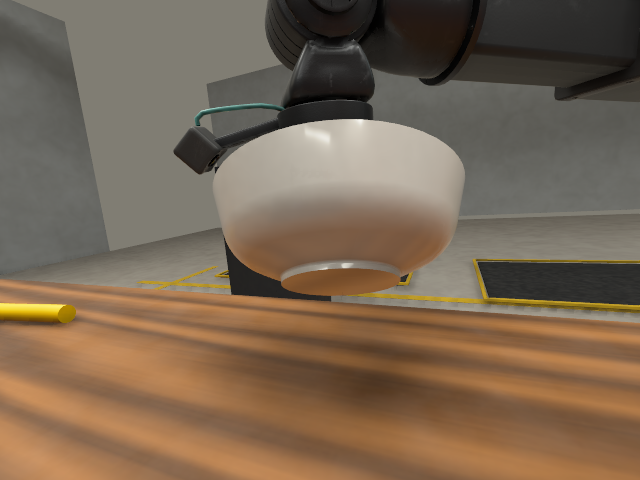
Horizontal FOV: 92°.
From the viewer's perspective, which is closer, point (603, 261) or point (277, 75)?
point (603, 261)

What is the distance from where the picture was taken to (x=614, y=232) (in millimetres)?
4577

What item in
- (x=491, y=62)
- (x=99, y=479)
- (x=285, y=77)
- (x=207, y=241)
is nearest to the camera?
(x=99, y=479)

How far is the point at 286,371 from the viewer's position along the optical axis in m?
0.241

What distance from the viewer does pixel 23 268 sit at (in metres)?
5.462

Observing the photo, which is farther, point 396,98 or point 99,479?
point 396,98

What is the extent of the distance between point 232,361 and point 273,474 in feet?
0.393

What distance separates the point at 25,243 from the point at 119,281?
116.55 inches

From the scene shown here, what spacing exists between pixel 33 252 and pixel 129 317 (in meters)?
7.169

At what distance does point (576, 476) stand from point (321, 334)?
19.4 centimetres

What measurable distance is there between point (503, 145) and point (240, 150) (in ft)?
28.456

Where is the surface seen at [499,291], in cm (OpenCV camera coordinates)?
(149.4, 42.9, 259.0)

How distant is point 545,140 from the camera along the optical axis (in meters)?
7.009

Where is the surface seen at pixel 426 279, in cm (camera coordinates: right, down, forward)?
(107.5, 39.9, 314.2)

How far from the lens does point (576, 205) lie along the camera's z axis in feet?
23.009

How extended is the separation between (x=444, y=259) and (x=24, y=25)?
26.459ft

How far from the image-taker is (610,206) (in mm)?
6791

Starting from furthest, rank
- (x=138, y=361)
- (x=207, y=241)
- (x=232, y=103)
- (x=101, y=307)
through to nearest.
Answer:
1. (x=232, y=103)
2. (x=207, y=241)
3. (x=101, y=307)
4. (x=138, y=361)

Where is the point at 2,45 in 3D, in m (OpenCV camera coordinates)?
(-5.345, -3.274, 5.238)

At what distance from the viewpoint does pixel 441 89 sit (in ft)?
24.919

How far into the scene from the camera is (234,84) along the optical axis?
969.3cm

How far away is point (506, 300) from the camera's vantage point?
235.7 cm
